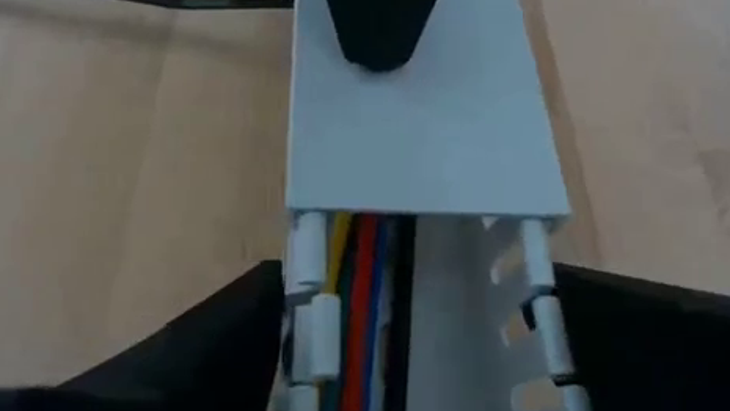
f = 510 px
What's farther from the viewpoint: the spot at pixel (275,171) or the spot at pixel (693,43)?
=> The spot at pixel (693,43).
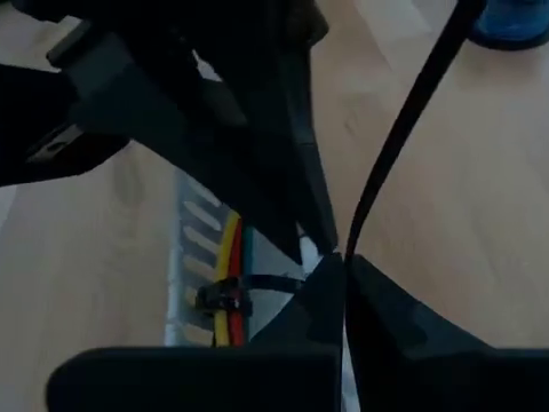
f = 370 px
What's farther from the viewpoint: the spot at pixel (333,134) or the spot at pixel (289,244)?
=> The spot at pixel (333,134).
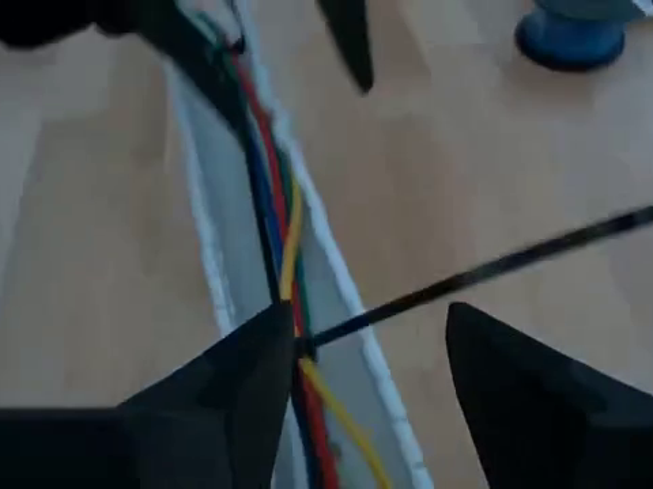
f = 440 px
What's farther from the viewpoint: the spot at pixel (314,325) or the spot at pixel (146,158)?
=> The spot at pixel (146,158).
